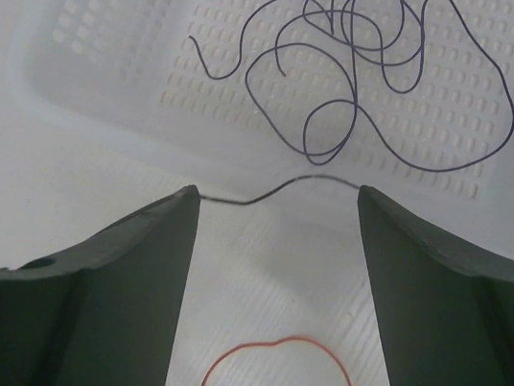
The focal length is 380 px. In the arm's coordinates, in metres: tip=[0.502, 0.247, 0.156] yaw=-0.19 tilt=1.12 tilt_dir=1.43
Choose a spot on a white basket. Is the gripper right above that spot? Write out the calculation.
White basket: at (104, 61)
Spot straight below the gripper: (298, 226)
Offset right in the picture ~ -0.132 m
Offset up in the picture ~ 0.112 m
Picture right, in the arm's axes = (cos(yaw), sin(yaw)) = (cos(-0.19), sin(-0.19)) = (0.982, -0.189)
Picture up, in the arm's axes = (-sin(yaw), cos(yaw)) = (0.189, 0.982)
Move = offset right * picture right + offset up * picture up = -0.132 * (0.982, -0.189) + 0.112 * (0.189, 0.982) = (-0.108, 0.135) m
Target = tip + move = (0.502, 0.247) + (-0.108, 0.135) = (0.394, 0.382) m
Length of the move = sqrt((-0.108)**2 + 0.135**2) = 0.173 m
Lined up (within 0.02 m)? 0.173 >= 0.02, so no
